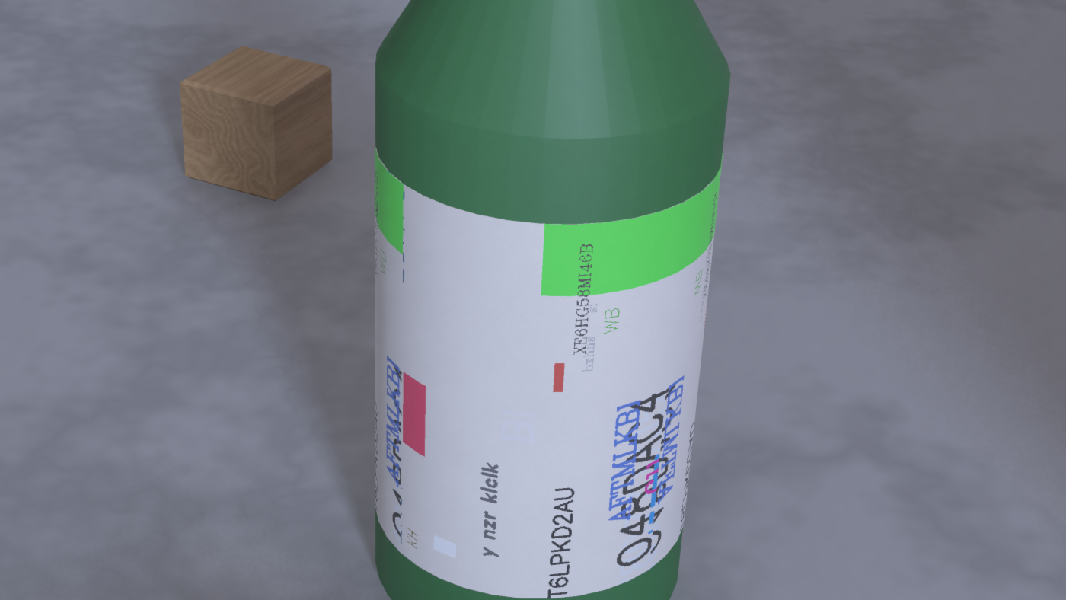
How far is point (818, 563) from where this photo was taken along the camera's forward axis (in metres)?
0.396

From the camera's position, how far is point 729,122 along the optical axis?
0.594m

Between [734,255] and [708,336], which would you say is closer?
[708,336]

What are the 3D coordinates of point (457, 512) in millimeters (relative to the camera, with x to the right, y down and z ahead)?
(-14, 41, 352)

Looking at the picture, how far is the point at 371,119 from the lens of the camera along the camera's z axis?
585mm

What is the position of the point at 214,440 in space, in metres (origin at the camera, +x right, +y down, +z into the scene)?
(-0.074, 0.033, 0.427)

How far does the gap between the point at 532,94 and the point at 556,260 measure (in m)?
0.030

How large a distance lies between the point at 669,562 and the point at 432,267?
0.089 meters

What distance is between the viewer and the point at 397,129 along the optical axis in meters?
0.325

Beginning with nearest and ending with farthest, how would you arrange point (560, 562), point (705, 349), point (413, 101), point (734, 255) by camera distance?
1. point (413, 101)
2. point (560, 562)
3. point (705, 349)
4. point (734, 255)

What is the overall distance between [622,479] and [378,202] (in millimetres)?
70

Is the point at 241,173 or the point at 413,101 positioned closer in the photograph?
the point at 413,101

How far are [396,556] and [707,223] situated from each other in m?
0.096

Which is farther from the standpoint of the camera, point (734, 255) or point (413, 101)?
point (734, 255)

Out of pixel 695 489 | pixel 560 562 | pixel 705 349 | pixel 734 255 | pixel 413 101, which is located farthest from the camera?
pixel 734 255

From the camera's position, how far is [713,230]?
345 mm

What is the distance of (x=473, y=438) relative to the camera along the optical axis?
1.123 ft

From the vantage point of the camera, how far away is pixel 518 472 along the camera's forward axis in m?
0.344

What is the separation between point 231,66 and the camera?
537 millimetres

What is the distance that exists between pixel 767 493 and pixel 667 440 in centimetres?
7.2

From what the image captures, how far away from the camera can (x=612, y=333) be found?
1.086 ft

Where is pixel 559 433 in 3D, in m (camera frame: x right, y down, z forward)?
(0.005, 0.025, 0.339)

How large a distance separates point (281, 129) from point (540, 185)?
22.4 cm
